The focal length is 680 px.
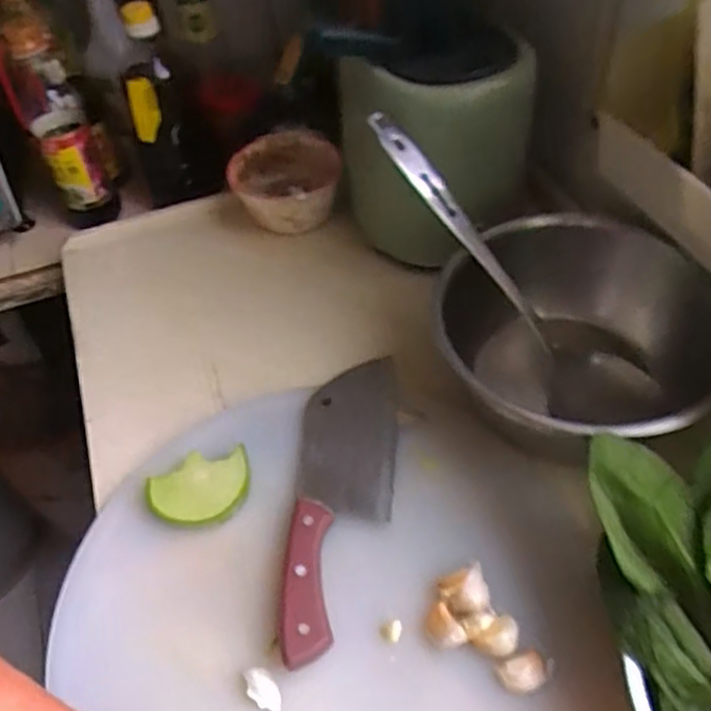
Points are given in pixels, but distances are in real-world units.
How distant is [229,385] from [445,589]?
0.275 m

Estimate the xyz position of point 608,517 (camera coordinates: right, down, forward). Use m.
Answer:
(0.157, 0.101, 0.422)

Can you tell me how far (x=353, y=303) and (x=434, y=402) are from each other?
5.40 inches

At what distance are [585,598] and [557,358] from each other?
212mm

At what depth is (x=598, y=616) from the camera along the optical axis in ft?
1.486

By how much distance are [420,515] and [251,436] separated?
0.154 meters

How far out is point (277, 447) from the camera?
0.563 metres

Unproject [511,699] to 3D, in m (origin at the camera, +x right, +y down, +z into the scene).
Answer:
(0.099, 0.219, 0.435)

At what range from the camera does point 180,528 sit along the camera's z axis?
0.527 m

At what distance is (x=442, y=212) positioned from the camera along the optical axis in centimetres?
58.4

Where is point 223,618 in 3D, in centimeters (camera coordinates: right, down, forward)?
(-9.2, 18.4, 47.7)

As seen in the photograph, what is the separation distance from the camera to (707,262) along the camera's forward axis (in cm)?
51.2

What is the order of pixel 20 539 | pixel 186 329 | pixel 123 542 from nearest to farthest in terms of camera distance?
pixel 123 542 < pixel 186 329 < pixel 20 539

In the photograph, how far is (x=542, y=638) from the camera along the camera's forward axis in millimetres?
454

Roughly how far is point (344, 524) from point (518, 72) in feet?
1.302

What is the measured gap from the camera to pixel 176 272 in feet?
2.402

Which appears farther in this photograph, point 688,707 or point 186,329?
point 186,329

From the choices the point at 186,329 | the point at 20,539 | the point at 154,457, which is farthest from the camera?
the point at 20,539

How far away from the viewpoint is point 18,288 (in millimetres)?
820

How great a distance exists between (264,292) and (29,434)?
55.8 cm

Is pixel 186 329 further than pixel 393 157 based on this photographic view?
Yes

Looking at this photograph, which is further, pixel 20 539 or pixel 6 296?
pixel 20 539

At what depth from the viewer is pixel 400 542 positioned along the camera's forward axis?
0.507 meters
